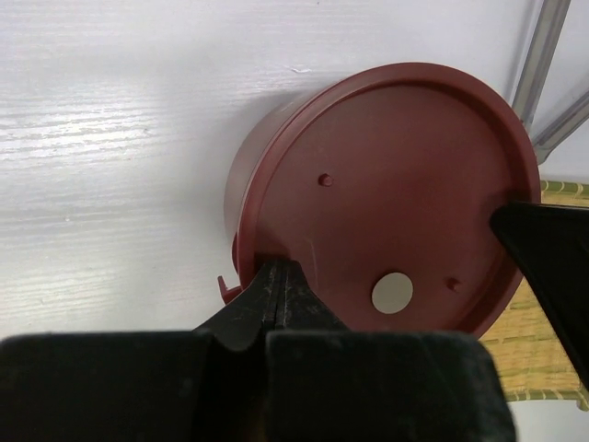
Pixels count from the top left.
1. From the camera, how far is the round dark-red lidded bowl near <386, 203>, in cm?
Roughly 15.3 cm.
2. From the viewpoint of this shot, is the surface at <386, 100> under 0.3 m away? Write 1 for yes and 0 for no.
1
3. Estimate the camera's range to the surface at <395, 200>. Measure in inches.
The depth is 6.0 in.
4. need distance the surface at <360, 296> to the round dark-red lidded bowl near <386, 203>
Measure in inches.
approx 1.7 in
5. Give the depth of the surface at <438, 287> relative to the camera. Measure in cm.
It's 17.3 cm away.
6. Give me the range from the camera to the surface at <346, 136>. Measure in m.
The surface at <346, 136> sits about 0.139 m away.
